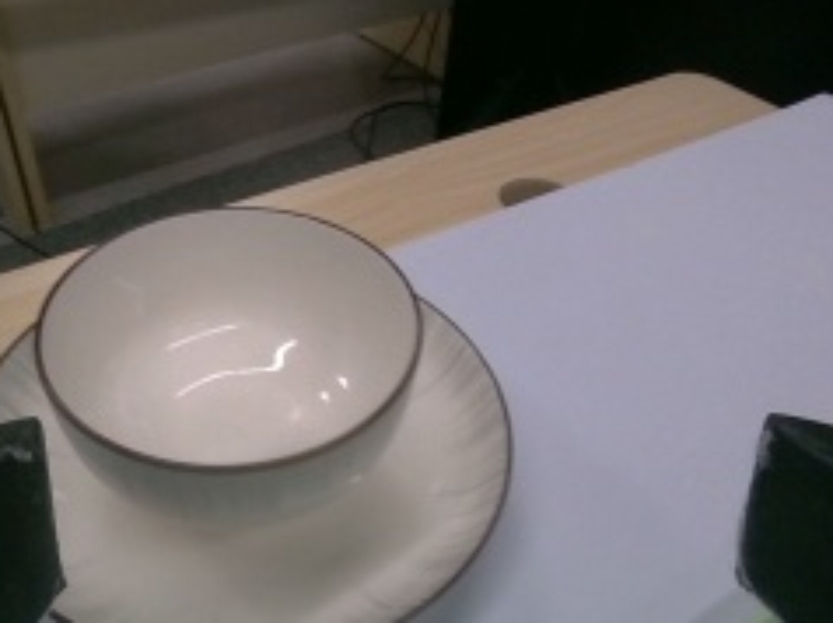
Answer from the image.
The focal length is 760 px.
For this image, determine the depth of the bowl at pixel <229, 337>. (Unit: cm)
Maybe 29 cm.
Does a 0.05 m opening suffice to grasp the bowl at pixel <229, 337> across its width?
no
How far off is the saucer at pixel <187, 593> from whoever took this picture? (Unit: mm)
About 236 mm from the camera.
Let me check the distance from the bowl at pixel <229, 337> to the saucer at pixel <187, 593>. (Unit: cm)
Somewhere around 10 cm.
